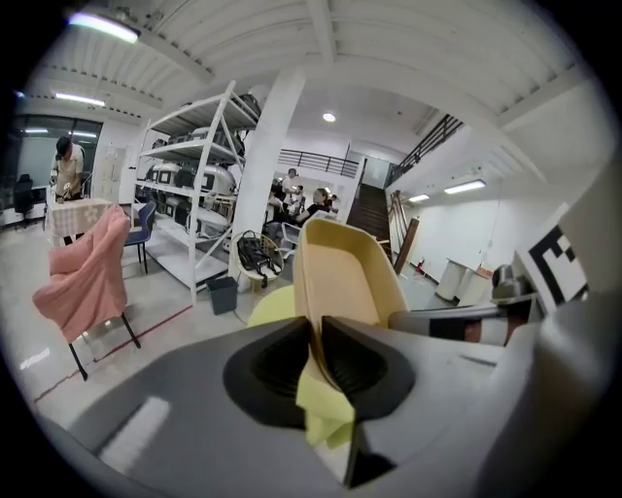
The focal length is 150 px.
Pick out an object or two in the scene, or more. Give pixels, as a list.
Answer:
- container [343,274]

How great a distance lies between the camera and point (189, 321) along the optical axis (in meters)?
0.953

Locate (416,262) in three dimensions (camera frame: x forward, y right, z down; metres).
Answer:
(4.320, 3.428, 0.452)

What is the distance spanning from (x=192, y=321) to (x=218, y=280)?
0.432m

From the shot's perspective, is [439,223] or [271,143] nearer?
[271,143]

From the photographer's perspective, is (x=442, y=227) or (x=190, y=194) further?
(x=442, y=227)

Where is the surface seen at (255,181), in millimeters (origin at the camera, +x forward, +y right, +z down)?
(1308, -581, -663)

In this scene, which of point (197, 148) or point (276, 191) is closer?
point (197, 148)

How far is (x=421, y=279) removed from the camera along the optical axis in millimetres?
3237

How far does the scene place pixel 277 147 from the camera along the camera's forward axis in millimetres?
1325

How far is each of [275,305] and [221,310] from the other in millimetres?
1021

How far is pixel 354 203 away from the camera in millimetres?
2962

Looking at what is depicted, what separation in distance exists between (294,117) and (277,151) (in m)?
7.123

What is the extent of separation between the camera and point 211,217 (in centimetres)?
120.0

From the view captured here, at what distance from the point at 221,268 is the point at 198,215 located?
28.34 inches

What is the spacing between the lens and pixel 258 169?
128.2 centimetres

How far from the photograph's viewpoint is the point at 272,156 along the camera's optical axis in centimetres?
132.1

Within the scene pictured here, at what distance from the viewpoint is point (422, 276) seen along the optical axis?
349.7 cm
